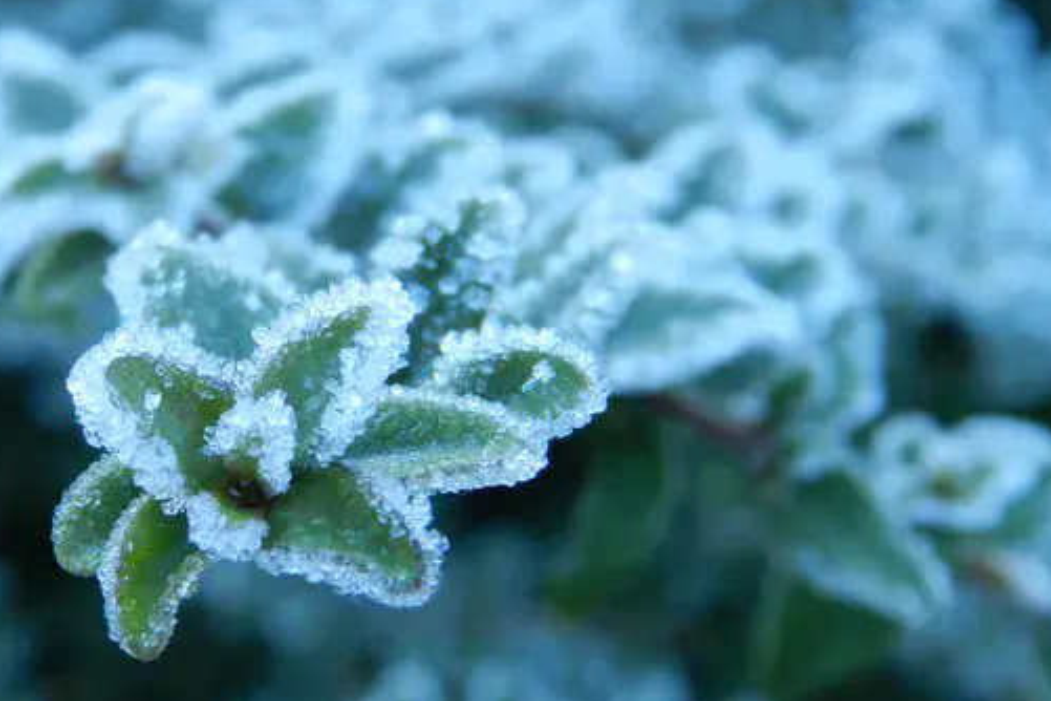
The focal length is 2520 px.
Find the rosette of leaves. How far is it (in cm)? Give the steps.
Pixel: (290, 427)
Edge pixels: (68, 490), (601, 380)
Span in the image = √((601 − 68)² + (490 − 380)²) = 544 px
Actual span ≈ 2.4 cm
Depth = focal length × actual span ÷ span in the image = 2520 × 2.4 ÷ 544 = 11.1 cm
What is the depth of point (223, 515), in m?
0.113
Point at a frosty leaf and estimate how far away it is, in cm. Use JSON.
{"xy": [445, 443], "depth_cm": 11.3}
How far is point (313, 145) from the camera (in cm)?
14.4
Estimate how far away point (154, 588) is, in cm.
11.2
